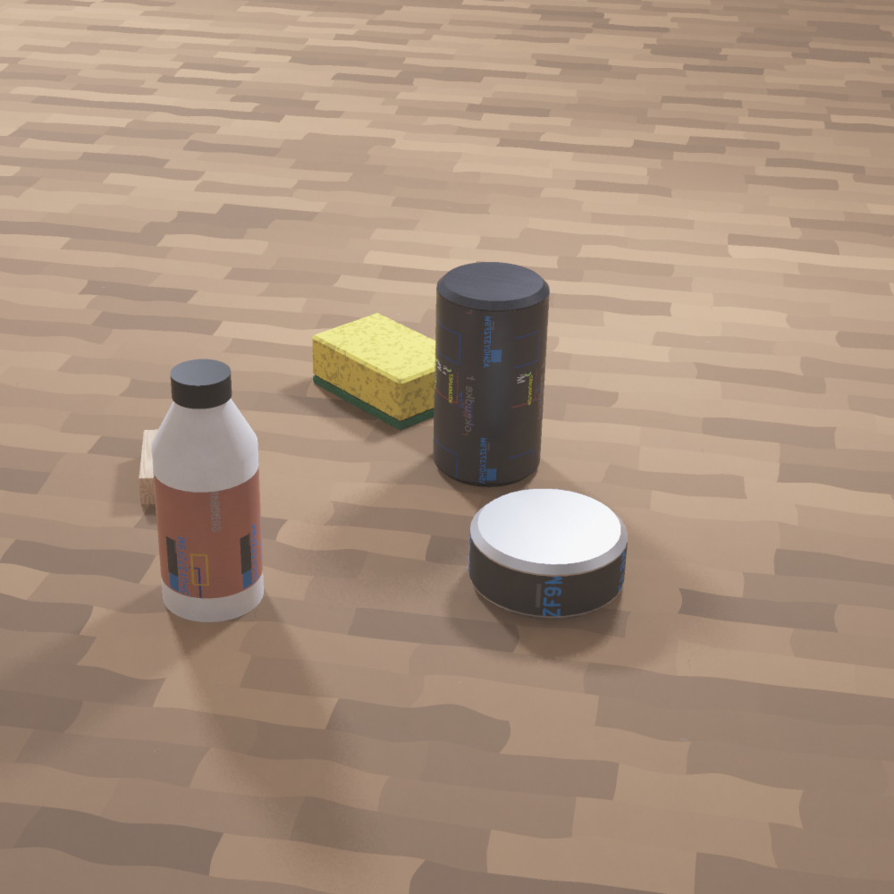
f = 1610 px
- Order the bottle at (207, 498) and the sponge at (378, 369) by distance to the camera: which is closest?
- the bottle
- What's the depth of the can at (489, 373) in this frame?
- 930 mm
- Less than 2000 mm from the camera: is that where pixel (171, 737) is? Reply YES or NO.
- YES
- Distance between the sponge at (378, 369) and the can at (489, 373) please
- 120 mm
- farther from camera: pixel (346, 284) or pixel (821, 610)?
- pixel (346, 284)
